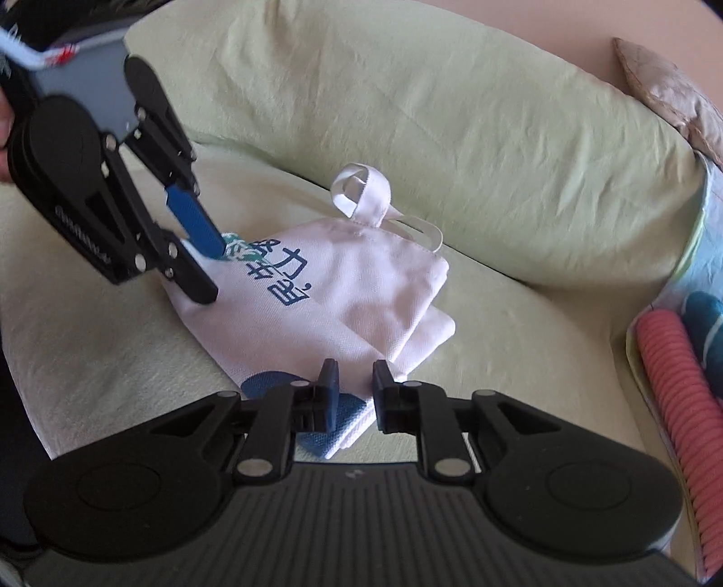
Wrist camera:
[request] How far away does the back cushion at (452, 136) sit from the point where this was shot? I need it in cm. No need to be exact.
[reply] 56cm
[request] Tell me the distance from the viewpoint to point (631, 269). I need it in cm. No need to be exact.
[reply] 49cm
[request] camera to point (239, 128) distance pls
I need it in cm. No need to be exact.
[reply] 66cm
[request] Next, the distance between the back cushion at (452, 136) and point (239, 128). I need it in cm. No need to be exact.
[reply] 45cm
[request] Which has more distance from the camera: point (462, 81) or point (470, 405)?
[reply] Point (462, 81)
[request] Can you tell if point (396, 165) is closer to the camera than point (447, 437)? (Y/N)
[reply] N
[request] Tell me how far into the scene point (384, 31) sits, measured from the camera. I need it in cm. No need to be exact.
[reply] 51cm
[request] Checking: how far is point (384, 31) from point (396, 165)? I need it in cm. No need to be exact.
[reply] 28cm
